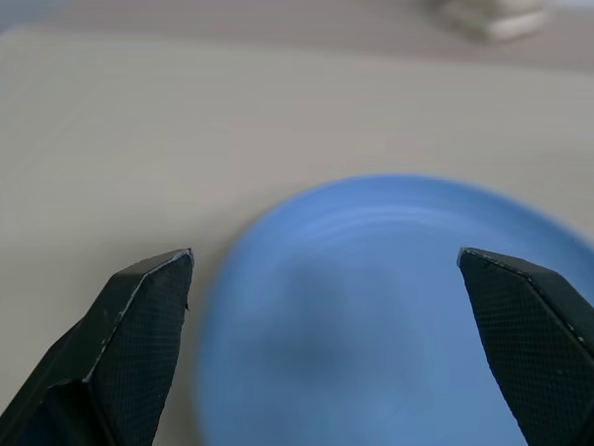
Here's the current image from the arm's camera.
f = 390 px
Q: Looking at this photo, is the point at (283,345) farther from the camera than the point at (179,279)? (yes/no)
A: Yes
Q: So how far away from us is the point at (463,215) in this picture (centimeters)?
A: Approx. 20.9 cm
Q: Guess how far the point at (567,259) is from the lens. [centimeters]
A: Approx. 19.1 cm
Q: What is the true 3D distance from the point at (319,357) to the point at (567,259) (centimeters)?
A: Approx. 13.5 cm
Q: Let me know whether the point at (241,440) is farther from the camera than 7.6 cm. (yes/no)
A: Yes
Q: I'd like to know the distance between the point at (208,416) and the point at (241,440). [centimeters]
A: Approx. 1.3 cm
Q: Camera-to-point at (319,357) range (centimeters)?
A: Approx. 14.8 cm
